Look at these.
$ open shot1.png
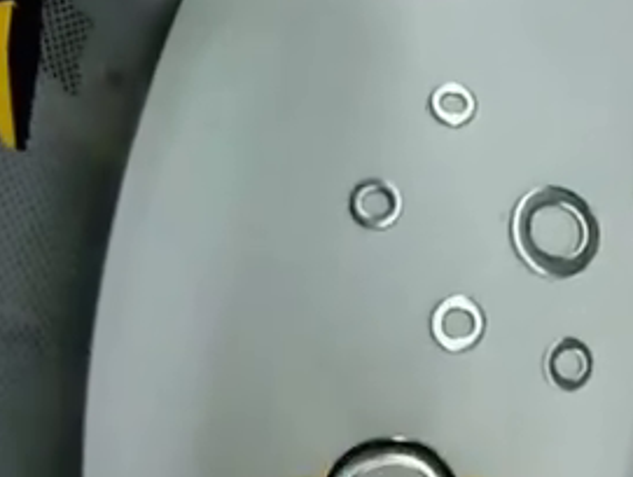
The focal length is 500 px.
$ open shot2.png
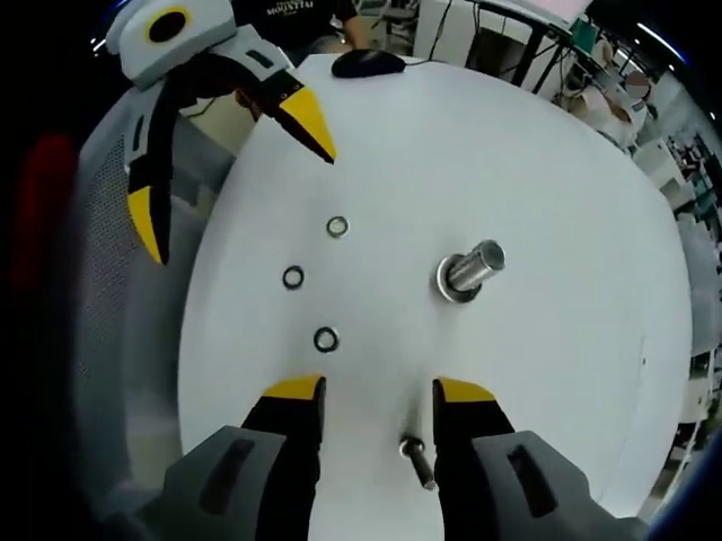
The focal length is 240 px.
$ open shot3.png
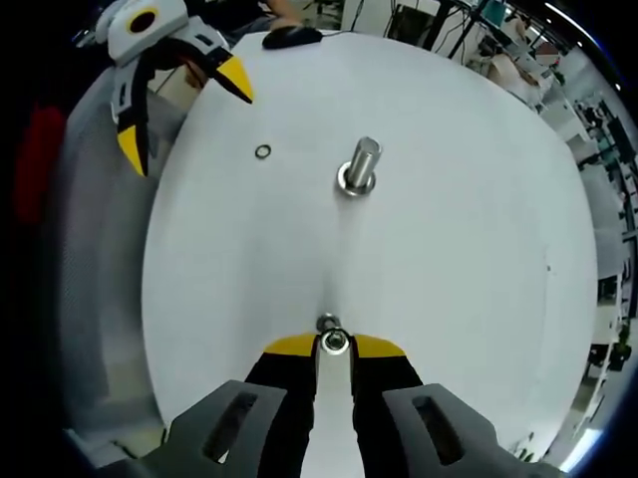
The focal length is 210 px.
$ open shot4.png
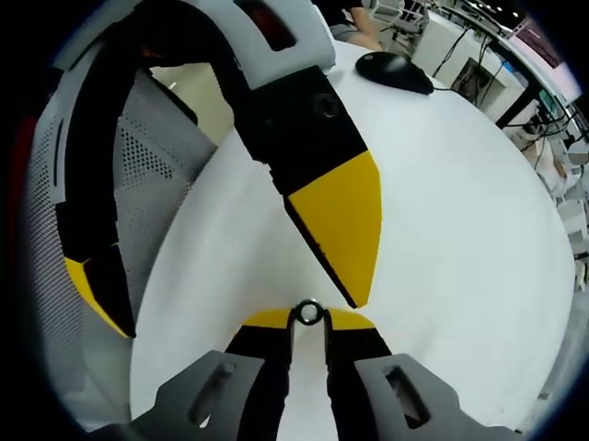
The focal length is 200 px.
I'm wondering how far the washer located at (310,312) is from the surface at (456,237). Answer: 14.4 cm
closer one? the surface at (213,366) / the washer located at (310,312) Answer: the surface at (213,366)
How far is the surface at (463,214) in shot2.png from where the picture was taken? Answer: 19.8 cm
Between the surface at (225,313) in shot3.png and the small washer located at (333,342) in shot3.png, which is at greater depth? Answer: the surface at (225,313) in shot3.png
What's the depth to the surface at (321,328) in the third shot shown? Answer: 17.8 cm
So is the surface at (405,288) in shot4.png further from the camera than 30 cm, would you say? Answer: no
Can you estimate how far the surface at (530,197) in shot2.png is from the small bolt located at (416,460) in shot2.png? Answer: 26.6 cm
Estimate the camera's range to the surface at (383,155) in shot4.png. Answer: 15.6 cm
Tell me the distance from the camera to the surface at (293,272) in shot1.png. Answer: 18.3 cm
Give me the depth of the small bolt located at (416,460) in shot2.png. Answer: 12.1 cm
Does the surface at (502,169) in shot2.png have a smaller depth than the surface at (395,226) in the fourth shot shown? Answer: no
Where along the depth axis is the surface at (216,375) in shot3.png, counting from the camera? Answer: 16.1 cm
